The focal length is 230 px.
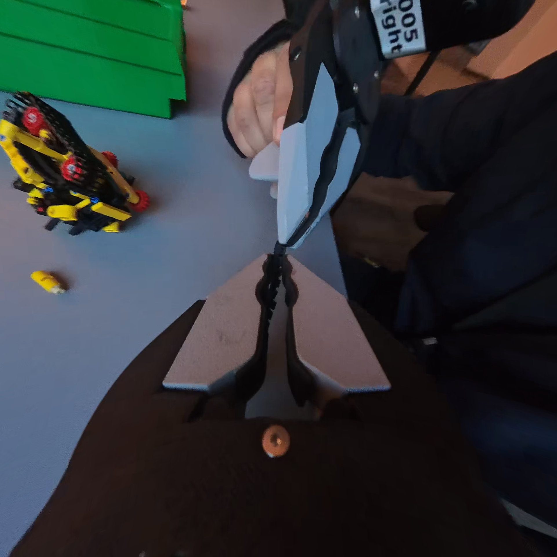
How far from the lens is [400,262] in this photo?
4.646 ft

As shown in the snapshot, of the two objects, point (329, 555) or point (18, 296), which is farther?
point (18, 296)

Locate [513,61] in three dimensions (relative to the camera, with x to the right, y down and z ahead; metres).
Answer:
(3.113, -2.879, 3.103)

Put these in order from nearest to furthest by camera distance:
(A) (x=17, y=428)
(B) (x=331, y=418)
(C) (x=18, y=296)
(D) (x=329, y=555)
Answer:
(D) (x=329, y=555) < (B) (x=331, y=418) < (A) (x=17, y=428) < (C) (x=18, y=296)

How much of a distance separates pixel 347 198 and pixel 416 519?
171.2 centimetres

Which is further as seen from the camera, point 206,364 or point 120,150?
point 120,150

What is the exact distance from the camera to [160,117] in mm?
283

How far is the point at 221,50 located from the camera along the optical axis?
16.83 inches

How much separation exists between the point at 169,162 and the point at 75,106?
12.0 cm

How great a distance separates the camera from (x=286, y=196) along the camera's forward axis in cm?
13.2

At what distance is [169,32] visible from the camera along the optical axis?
0.215m

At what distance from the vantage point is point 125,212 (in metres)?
0.173

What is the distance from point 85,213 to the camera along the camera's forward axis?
159 mm

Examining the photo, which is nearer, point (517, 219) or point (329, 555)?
point (329, 555)

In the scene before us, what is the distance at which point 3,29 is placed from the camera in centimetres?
19.6

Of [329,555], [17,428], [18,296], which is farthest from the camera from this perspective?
[18,296]

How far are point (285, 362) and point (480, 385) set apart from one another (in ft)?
0.660

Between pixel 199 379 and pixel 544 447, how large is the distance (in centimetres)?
28.3

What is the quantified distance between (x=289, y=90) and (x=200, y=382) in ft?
0.569

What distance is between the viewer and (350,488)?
4.3cm

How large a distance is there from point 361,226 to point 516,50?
13.150 feet

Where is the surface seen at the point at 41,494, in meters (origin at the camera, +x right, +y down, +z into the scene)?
(-0.115, 0.105, 0.113)

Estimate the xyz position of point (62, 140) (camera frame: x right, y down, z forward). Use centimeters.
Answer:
(-13.3, -8.5, 14.3)
